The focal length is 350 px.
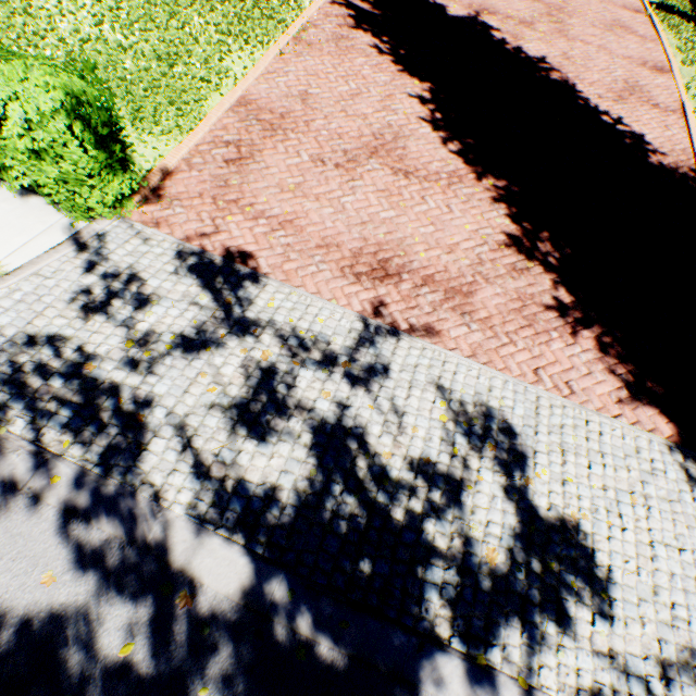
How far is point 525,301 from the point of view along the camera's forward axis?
5684 mm

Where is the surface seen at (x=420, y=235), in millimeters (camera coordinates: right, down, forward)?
(1253, -1951, 6031)

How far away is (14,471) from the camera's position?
3.43 meters

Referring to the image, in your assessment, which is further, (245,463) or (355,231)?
(355,231)

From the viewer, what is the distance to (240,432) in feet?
12.9

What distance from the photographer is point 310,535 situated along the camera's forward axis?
354 centimetres

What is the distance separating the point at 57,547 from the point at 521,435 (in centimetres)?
515

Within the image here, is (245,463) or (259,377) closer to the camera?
(245,463)

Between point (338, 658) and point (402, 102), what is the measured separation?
943cm

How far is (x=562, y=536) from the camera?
3.92 m

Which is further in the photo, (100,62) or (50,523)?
(100,62)

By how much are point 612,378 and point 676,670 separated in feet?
11.0

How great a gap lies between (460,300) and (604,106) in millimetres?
7731

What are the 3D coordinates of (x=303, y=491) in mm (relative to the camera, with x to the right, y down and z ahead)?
(-472, 1534, 3732)

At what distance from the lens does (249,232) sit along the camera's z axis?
5.62m

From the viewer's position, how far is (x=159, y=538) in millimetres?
3334

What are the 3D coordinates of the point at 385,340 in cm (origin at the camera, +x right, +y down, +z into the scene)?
(54, -10, 500)

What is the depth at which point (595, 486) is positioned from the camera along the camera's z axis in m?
4.32

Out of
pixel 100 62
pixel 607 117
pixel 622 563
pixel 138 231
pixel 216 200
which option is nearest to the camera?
pixel 622 563

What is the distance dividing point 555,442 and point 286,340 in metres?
3.80

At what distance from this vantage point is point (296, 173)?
6320mm

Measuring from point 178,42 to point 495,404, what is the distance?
9.63 metres

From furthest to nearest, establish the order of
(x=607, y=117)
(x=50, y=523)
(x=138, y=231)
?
1. (x=607, y=117)
2. (x=138, y=231)
3. (x=50, y=523)
